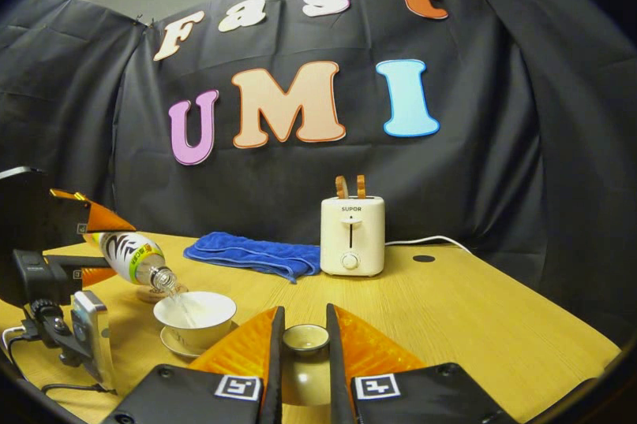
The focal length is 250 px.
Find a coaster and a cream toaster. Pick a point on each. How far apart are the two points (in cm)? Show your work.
Coaster: pixel (147, 295), depth ≈ 33.9 cm
Cream toaster: pixel (352, 236), depth ≈ 47.7 cm
Difference across the image ≈ 37.6 cm
Depth difference = 47.7 − 33.9 = 13.8 cm
Distance = √(difference across the image² + depth difference²) = √(37.6² + 13.8²) = 40.1 cm
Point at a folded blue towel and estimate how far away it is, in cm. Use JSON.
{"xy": [252, 256], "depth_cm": 55.9}
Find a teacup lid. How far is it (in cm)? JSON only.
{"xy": [305, 340], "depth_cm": 11.3}
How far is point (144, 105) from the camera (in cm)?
103.4
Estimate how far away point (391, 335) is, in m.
0.261
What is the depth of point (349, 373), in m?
0.071
